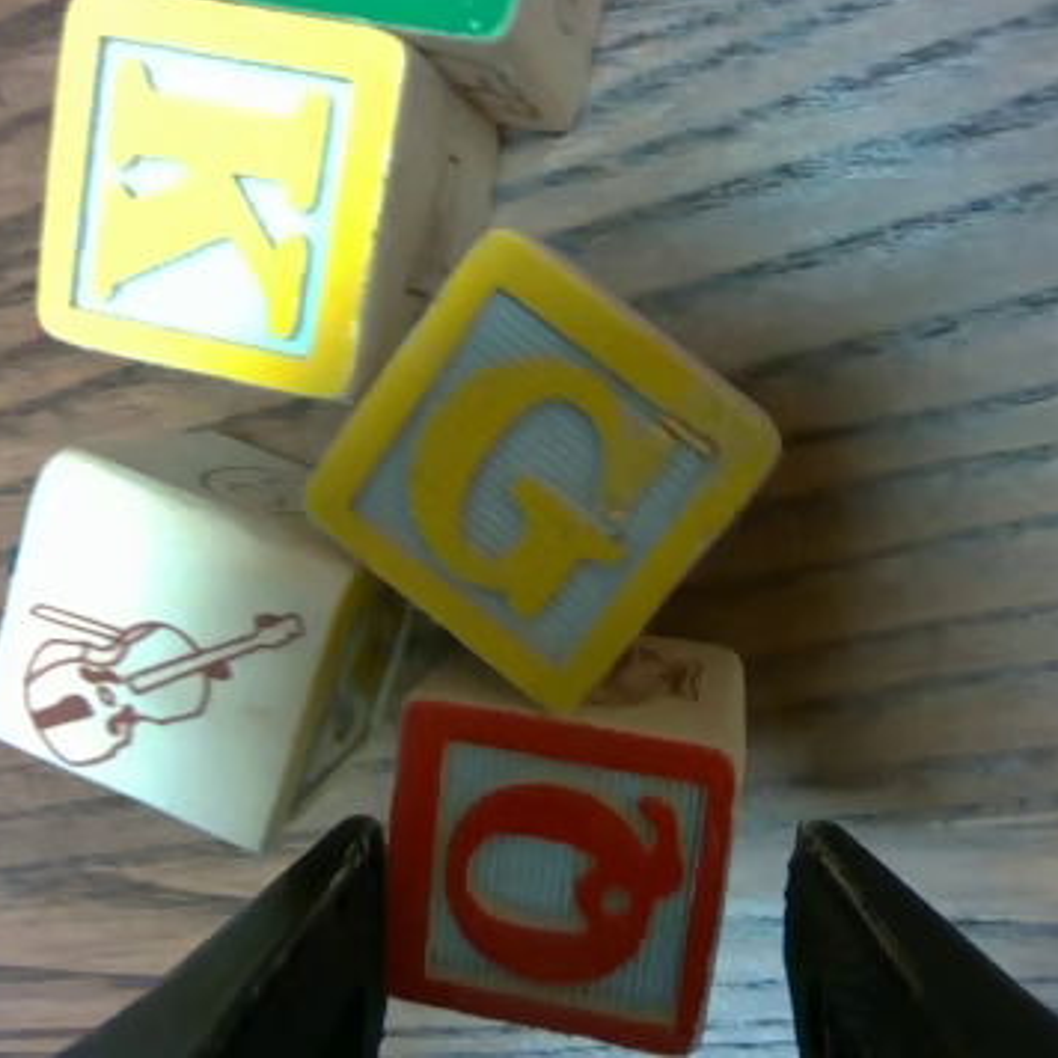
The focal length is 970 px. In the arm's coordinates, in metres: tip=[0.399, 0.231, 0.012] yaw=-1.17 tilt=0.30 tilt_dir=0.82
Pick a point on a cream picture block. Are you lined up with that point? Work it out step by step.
Cream picture block: pixel (206, 637)
Spot straight below the gripper: (580, 872)
Offset right in the image ~ -0.033 m
Offset up in the image ~ 0.025 m
Image right, in the arm's axes = (cos(yaw), sin(yaw)) = (cos(-1.17), sin(-1.17)) = (0.390, -0.921)
Image up, in the arm's axes = (-sin(yaw), cos(yaw)) = (0.921, 0.390)
Move = offset right * image right + offset up * image up = -0.033 * (0.390, -0.921) + 0.025 * (0.921, 0.390) = (0.010, 0.040) m
Goal = tip + move = (0.399, 0.231) + (0.010, 0.040) = (0.409, 0.271) m
Length of the move = sqrt(0.010**2 + 0.040**2) = 0.041 m
Lined up (within 0.02 m)? 0.041 >= 0.02, so no
